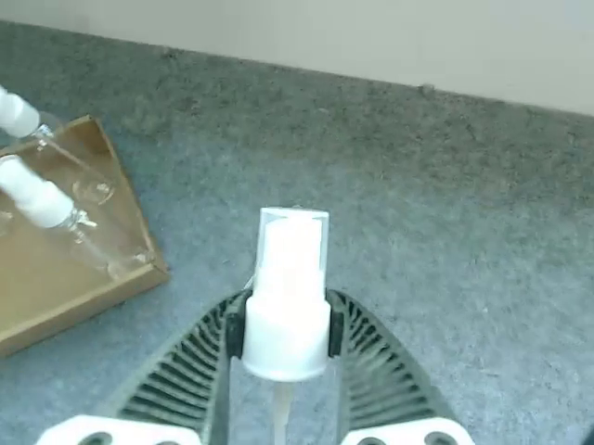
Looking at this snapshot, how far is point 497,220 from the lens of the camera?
0.359 meters

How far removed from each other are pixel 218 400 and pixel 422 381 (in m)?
0.042

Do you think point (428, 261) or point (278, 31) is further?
point (278, 31)

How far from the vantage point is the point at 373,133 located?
39.2cm

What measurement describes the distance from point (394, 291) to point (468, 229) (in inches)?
3.35

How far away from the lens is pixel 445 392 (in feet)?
1.020

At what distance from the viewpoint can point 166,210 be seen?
14.44 inches

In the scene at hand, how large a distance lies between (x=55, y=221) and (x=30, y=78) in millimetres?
270

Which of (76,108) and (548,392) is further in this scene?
(76,108)

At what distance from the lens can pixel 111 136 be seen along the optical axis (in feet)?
1.295

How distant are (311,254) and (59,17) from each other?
465mm

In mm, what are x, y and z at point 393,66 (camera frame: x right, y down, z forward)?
(81, -147, 392)

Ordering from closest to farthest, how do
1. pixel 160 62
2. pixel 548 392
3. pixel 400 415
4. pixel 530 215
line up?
pixel 400 415 < pixel 548 392 < pixel 530 215 < pixel 160 62

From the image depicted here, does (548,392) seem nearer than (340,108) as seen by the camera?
Yes

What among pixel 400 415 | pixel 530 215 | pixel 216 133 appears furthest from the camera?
pixel 216 133

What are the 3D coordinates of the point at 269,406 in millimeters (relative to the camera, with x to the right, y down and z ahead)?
(-28, 135, 309)

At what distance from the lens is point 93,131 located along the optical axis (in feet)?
1.194

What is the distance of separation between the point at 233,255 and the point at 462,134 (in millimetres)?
237

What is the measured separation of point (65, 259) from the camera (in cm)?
35.0

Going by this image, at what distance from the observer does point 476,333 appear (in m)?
0.326

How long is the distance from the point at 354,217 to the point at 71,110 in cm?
29.1

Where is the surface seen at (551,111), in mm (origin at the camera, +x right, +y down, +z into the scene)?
(232, -106, 398)

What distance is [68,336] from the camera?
32.9cm
